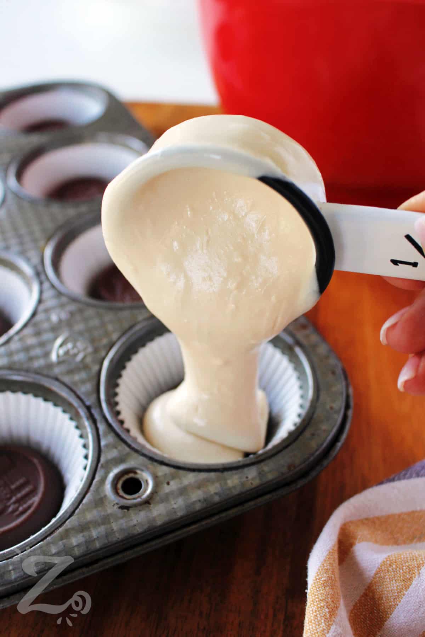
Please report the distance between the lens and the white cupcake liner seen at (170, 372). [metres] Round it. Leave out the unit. 0.35
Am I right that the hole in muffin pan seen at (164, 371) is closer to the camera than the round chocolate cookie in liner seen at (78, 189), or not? Yes
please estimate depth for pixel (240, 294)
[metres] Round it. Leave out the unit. 0.26
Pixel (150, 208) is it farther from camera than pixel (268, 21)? No
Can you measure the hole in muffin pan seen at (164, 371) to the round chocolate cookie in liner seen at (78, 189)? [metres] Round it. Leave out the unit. 0.15
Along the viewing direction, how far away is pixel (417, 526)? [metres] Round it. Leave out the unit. 0.29
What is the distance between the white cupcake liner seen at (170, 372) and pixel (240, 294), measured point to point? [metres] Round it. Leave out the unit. 0.10
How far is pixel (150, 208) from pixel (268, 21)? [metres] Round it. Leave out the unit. 0.13
